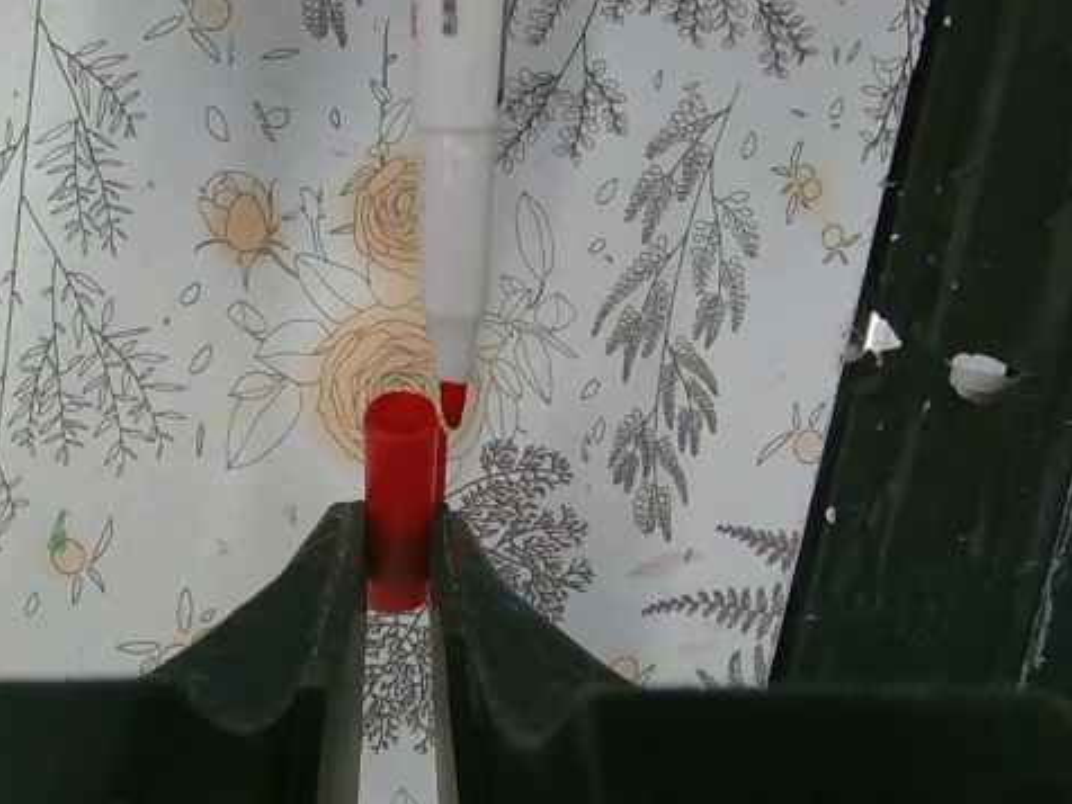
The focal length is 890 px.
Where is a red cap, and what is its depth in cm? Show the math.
Pixel: (402, 492)
Opposite edges: (365, 501), (438, 501)
Size in the image = 438 - 365 = 73 px
Real size ≈ 1.1 cm
Depth = focal length × real size / size in the image = 890 × 1.1 / 73 = 13.4 cm
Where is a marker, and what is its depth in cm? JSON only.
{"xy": [460, 143], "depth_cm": 9.3}
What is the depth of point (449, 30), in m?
0.087
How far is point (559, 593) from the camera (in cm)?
21.9
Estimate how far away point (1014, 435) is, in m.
0.226
